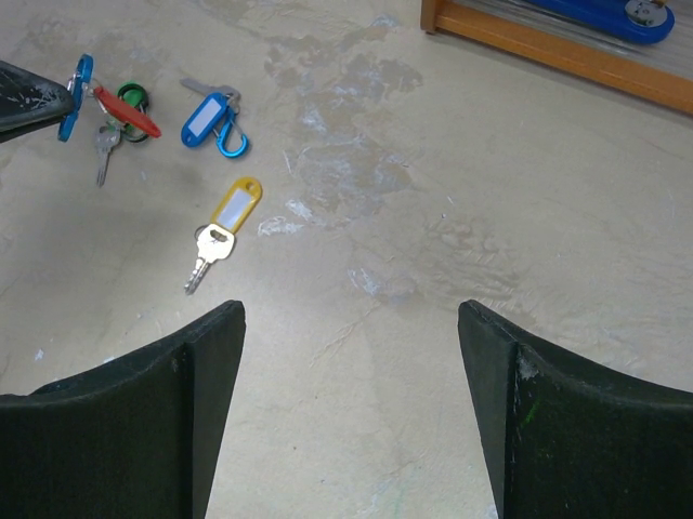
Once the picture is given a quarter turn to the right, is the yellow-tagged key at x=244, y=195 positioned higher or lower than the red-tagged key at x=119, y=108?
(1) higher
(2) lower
2
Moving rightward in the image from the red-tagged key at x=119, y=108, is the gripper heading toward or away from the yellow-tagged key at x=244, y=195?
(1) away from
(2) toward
2
